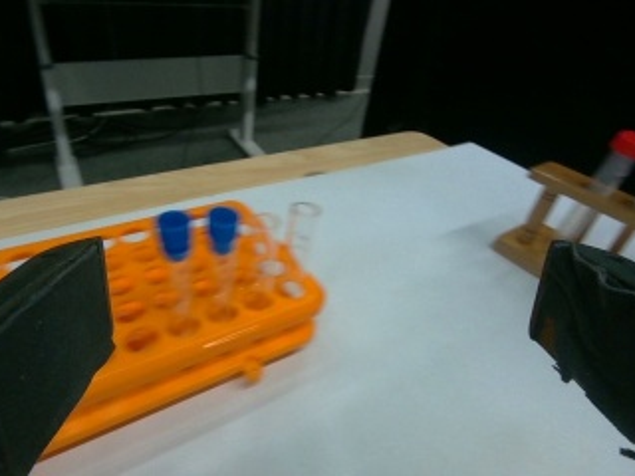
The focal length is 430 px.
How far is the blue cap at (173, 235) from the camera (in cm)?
19.2
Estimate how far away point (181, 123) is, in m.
2.094
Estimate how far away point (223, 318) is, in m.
0.240
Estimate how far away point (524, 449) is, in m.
0.245
